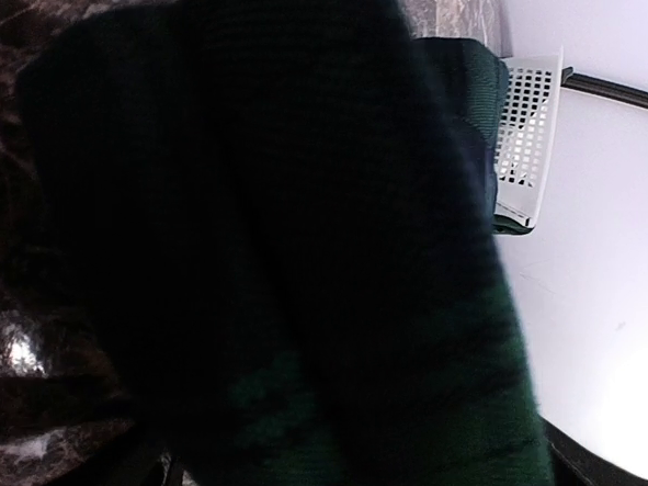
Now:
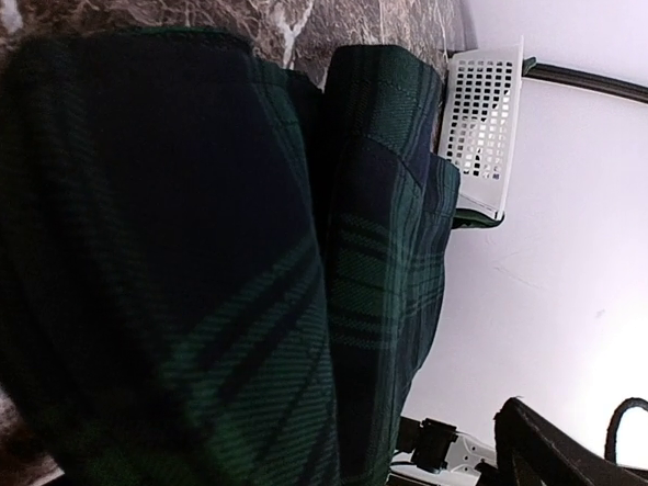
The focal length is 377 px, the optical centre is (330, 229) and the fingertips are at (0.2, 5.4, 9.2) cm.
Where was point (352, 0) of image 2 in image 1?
[415, 3]
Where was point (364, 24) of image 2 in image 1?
[424, 28]
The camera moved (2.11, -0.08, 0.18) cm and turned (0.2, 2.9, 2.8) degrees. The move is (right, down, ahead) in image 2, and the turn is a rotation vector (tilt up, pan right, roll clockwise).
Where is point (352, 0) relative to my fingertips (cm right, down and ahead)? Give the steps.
Match in image 1: (415, 3)
Lens distortion: too large to triangulate
Estimated depth ≈ 19.0 cm
Right of the camera ≈ 1.3 cm
Down from the camera ≈ -13.2 cm
From the fingertips = (right, down, depth) - fingertips = (1.3, -13.2, 19.0) - (0.2, 5.4, 9.2) = (1.1, -18.6, 9.8) cm
If I closed now, would that point be between the fingertips? no
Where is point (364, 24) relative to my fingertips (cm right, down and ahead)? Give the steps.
Match in image 1: (424, 28)
Lens distortion: too large to triangulate
Estimated depth ≈ 21.1 cm
Right of the camera ≈ 2.1 cm
Down from the camera ≈ -12.8 cm
From the fingertips = (right, down, depth) - fingertips = (2.1, -12.8, 21.1) - (0.2, 5.4, 9.2) = (1.9, -18.2, 11.9) cm
If I closed now, would that point be between the fingertips? no
